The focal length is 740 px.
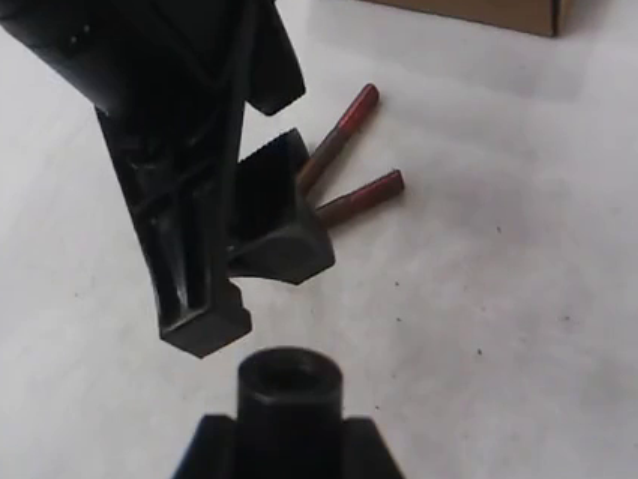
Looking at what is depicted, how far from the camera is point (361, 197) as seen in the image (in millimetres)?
324

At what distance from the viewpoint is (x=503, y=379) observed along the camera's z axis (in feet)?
0.90

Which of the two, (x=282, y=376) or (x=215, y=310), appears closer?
(x=282, y=376)

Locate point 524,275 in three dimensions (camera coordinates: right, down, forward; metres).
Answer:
(0.080, 0.014, 0.290)

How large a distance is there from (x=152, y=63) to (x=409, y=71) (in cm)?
17.2

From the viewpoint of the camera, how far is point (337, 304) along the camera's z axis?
1.021 ft

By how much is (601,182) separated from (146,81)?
18.4 cm

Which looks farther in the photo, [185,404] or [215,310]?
[185,404]

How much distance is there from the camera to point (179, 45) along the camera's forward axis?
20.5 cm

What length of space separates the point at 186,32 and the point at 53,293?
20.8cm

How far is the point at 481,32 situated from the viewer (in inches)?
13.50

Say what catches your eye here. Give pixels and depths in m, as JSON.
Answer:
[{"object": "black sleeve", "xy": [287, 386], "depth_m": 0.102}]

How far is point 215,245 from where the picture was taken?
203 millimetres

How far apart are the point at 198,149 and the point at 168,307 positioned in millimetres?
47

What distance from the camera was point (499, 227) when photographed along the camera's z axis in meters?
0.30

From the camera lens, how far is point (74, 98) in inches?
16.89

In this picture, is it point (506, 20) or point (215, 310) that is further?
point (506, 20)

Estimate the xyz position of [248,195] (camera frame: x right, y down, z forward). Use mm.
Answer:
(-23, -14, 237)
